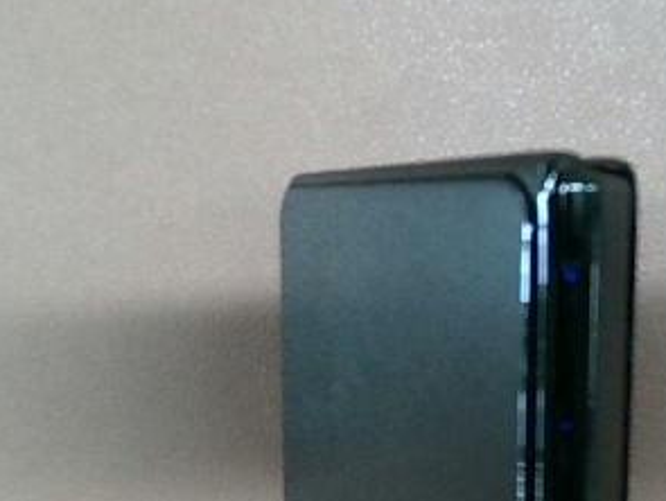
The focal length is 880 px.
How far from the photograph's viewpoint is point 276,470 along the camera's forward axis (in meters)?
0.143

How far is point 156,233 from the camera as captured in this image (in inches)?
5.72

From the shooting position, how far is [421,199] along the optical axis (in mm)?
99

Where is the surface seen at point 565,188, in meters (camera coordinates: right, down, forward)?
(0.024, -0.006, 0.088)

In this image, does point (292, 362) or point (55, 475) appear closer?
point (292, 362)

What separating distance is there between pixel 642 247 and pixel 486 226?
4.8 centimetres

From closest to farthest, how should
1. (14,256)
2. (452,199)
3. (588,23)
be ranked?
1. (452,199)
2. (588,23)
3. (14,256)

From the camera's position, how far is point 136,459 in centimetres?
14.8

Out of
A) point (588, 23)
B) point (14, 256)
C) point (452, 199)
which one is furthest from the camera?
point (14, 256)

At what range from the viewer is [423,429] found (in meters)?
0.100

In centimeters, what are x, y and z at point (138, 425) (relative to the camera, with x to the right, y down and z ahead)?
(-3.2, 2.9, 14.8)

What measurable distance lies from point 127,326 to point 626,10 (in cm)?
9.3

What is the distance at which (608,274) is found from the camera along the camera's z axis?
0.088 m

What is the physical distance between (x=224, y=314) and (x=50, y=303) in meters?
0.030

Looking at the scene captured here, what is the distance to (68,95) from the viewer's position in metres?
0.147

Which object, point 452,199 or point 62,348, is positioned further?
point 62,348

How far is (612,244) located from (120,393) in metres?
0.091

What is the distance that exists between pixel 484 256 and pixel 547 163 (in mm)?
12

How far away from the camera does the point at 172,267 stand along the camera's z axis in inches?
5.71

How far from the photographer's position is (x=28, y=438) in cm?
15.2

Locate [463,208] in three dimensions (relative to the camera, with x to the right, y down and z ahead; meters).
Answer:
(0.014, -0.004, 0.095)
